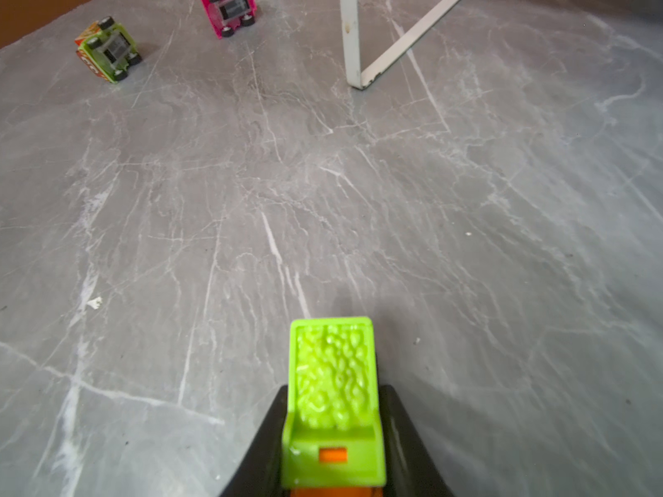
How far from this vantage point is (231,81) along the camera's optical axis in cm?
21.9

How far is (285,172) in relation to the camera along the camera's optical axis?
0.163 meters

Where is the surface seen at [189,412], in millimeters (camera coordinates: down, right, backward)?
(60, -55, -111)

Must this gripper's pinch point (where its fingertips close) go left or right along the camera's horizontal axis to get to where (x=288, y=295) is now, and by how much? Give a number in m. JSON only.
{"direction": "left", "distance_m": 0.020}

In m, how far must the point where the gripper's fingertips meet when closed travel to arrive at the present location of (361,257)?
0.057

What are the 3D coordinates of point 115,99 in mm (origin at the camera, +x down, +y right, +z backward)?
(-117, -180, -233)

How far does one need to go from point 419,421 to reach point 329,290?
5.7 centimetres

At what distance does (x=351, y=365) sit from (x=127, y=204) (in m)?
0.167

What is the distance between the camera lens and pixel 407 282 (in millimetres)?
121

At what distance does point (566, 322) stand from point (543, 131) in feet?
0.330

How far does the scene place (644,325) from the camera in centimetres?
10.0

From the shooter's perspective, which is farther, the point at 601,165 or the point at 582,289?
the point at 601,165

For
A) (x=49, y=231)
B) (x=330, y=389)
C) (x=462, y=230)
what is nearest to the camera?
(x=330, y=389)

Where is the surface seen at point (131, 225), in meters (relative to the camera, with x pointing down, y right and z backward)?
(-0.013, -0.114, -0.162)

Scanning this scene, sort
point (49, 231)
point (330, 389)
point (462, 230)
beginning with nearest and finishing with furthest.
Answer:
1. point (330, 389)
2. point (462, 230)
3. point (49, 231)

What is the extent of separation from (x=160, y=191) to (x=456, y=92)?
19.3 centimetres

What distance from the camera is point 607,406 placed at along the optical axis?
91 millimetres

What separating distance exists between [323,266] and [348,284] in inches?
0.57

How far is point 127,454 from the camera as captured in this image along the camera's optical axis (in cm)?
10.8

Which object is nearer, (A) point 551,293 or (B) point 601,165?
(A) point 551,293

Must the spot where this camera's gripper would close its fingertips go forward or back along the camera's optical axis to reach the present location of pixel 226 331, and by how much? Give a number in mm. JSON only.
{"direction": "forward", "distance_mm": 28}

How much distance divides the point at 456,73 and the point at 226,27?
20.9 centimetres

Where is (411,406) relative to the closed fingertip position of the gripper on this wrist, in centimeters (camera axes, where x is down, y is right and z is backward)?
(0.5, 2.7, -0.4)

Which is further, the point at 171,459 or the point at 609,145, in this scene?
the point at 609,145

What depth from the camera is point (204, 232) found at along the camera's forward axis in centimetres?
15.1

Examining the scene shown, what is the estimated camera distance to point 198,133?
0.194 meters

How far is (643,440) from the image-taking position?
86 millimetres
